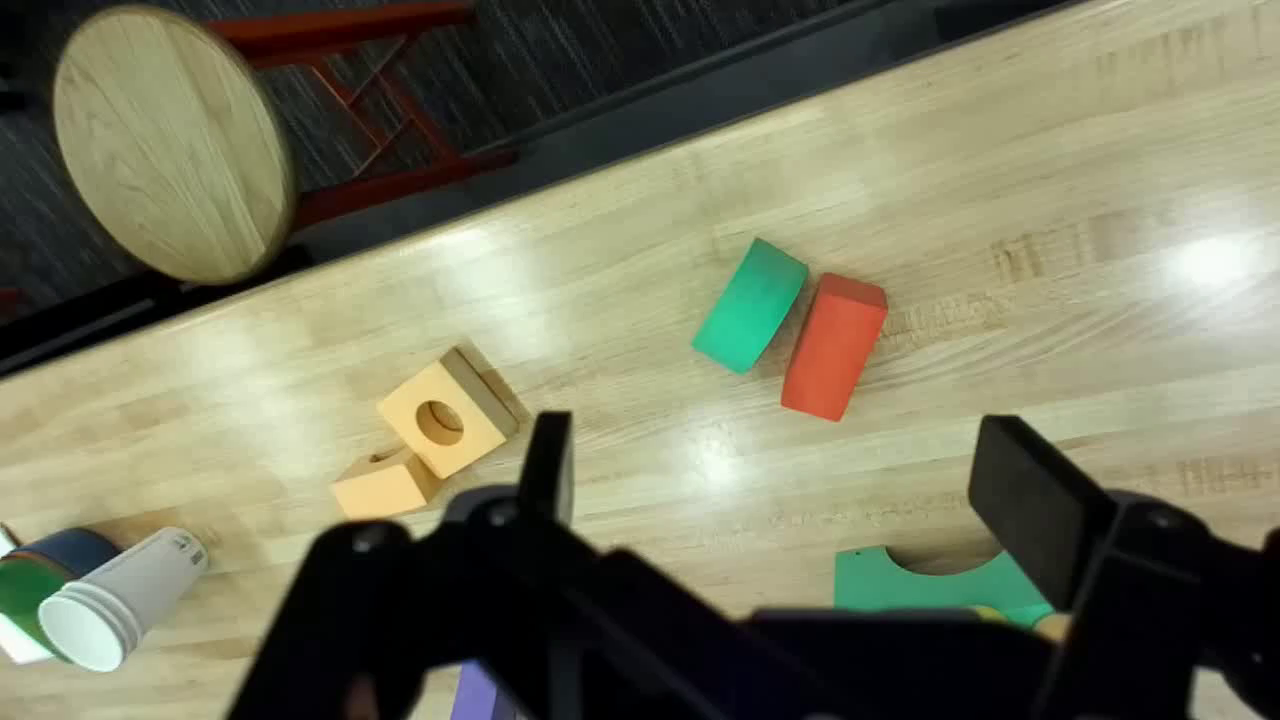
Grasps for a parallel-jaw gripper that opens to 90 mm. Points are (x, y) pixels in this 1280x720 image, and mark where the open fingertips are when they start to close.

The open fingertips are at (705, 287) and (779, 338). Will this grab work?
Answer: Yes

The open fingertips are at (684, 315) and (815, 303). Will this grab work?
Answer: No

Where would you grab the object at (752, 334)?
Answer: [[706, 281], [789, 330]]

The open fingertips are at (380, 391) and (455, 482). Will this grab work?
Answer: Yes

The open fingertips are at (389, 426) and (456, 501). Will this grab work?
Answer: Yes

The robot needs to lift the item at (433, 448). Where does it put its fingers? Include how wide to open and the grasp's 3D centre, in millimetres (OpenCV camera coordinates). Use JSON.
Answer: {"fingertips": [[376, 395], [457, 483]], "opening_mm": 90, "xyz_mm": [-170, 60, 556]}

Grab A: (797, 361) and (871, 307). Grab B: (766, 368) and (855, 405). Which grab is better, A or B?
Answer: B

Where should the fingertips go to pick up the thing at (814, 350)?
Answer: [[788, 320], [877, 350]]

